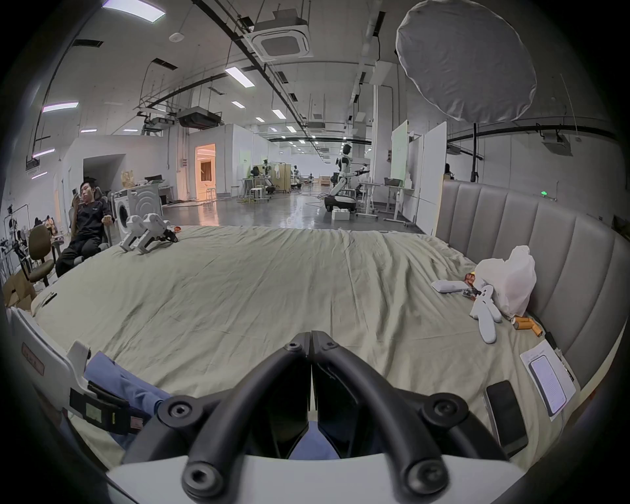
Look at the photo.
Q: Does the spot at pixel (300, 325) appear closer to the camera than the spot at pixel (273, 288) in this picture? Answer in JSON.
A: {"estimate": true}
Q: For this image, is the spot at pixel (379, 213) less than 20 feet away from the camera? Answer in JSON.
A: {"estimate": true}
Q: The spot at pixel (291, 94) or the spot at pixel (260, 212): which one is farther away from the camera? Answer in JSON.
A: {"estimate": "spot at pixel (291, 94)"}
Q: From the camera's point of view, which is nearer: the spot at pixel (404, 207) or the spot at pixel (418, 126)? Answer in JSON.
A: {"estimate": "spot at pixel (404, 207)"}
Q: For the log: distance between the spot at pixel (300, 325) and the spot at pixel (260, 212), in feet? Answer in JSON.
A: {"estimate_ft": 13.7}
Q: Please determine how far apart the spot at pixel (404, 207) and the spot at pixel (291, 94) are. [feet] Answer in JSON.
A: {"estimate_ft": 20.0}
